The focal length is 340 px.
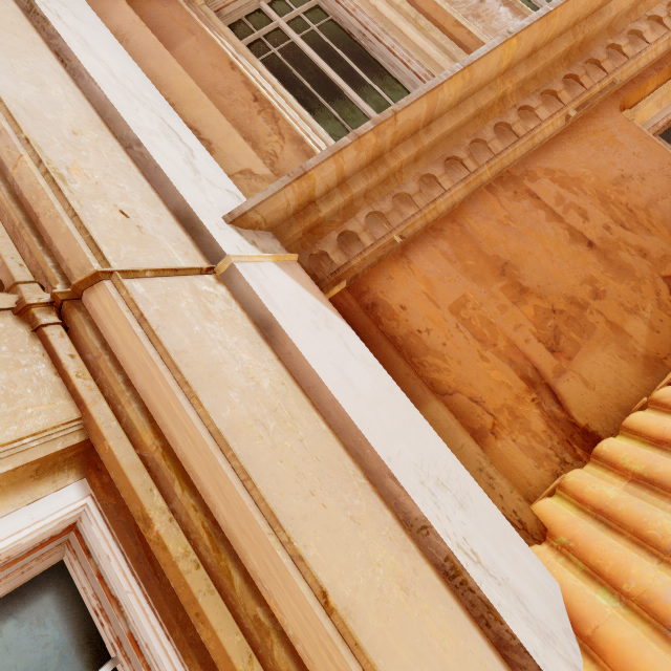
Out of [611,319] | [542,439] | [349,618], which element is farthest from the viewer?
[611,319]

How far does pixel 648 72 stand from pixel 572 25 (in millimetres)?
954

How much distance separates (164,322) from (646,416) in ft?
8.94

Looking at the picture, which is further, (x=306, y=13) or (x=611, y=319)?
(x=306, y=13)

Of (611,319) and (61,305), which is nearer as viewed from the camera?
(61,305)

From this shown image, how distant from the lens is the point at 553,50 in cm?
243

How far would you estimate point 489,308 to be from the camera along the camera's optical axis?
2311 millimetres

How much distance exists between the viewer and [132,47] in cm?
250

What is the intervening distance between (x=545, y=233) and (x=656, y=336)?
3.25 ft

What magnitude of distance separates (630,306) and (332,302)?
2.04m

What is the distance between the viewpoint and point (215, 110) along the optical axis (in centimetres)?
235

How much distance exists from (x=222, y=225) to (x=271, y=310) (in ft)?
1.94

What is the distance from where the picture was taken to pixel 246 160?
88.3 inches

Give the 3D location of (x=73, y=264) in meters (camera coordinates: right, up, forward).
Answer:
(-0.96, 0.26, 1.23)

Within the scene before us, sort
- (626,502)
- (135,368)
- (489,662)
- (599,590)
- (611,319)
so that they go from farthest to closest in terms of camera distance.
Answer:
1. (611,319)
2. (626,502)
3. (599,590)
4. (489,662)
5. (135,368)

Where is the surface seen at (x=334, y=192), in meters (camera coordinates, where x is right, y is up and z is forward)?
(0.00, 0.92, 2.15)

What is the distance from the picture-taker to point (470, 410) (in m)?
2.15

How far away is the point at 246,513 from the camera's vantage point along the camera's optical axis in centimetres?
102

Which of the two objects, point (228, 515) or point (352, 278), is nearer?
point (228, 515)

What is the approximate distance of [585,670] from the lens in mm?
1341

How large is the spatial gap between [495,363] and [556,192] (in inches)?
56.3

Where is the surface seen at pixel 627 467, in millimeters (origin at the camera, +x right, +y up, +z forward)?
(1635, -737, 1879)

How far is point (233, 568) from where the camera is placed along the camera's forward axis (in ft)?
3.25
